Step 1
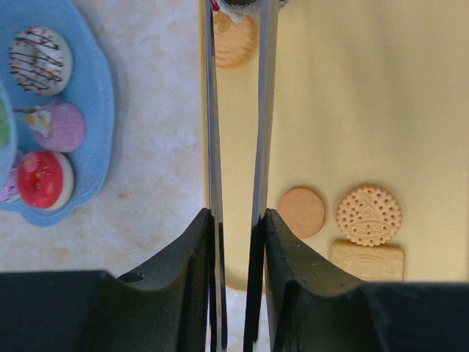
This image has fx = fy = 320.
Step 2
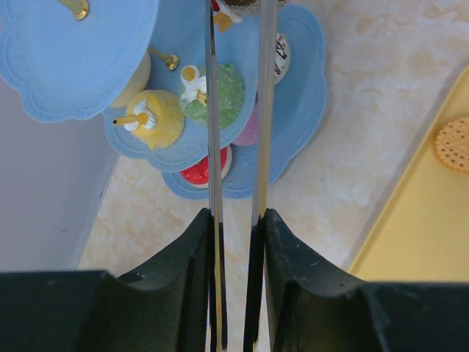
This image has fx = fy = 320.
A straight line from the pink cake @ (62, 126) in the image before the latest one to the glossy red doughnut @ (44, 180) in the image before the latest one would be 61 mm long.
